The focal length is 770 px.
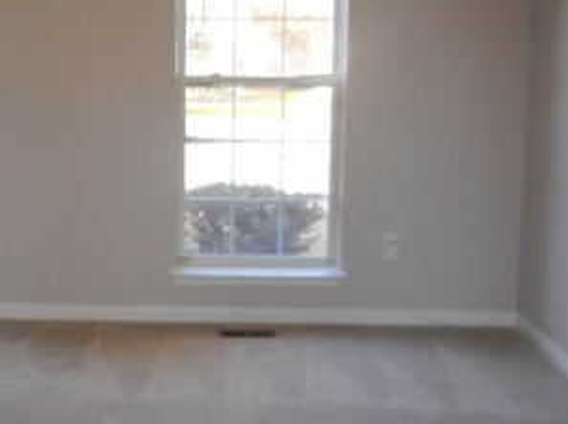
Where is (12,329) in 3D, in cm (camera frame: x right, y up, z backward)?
(-135, -59, -371)

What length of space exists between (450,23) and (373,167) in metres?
0.78

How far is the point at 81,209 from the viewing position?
3.81 m

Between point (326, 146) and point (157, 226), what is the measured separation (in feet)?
3.11

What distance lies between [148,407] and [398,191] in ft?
5.66

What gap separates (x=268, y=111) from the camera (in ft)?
12.9

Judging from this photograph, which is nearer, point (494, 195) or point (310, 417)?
point (310, 417)

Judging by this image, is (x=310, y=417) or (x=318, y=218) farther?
(x=318, y=218)

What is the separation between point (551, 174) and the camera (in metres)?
3.76

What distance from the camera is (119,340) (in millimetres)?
3636

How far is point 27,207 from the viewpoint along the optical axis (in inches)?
149

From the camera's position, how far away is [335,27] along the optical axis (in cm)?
390

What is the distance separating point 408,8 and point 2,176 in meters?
2.17

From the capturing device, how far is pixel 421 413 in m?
3.09

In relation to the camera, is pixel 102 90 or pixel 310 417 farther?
pixel 102 90

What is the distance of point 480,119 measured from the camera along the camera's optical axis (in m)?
3.98

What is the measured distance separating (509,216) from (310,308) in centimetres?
108

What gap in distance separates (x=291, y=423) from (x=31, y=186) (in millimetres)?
1788

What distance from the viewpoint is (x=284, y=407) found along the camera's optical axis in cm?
304

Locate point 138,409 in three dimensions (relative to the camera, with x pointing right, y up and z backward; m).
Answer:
(-0.56, -0.75, -2.92)

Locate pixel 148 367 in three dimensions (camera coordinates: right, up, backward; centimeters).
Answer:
(-59, -68, -334)
